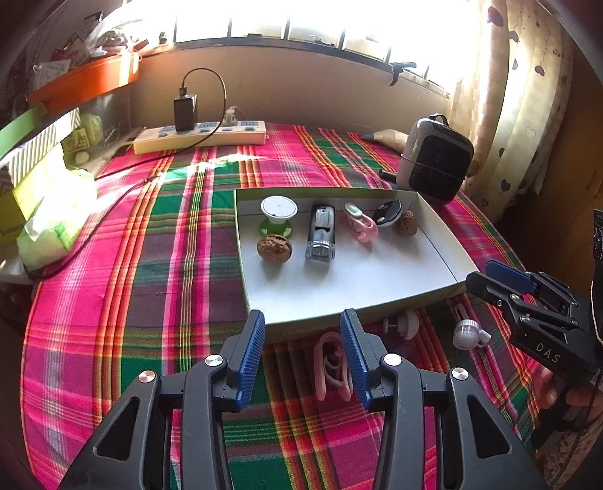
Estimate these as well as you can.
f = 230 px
If the plaid cloth seen at (151, 295) were picked up and set down at the pink clip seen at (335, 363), it would have traveled across the image to the right.
The plaid cloth seen at (151, 295), when compared with the walnut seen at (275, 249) in the photo, sits on the left.
Vertical direction in the photo, the walnut to the pink clip: down.
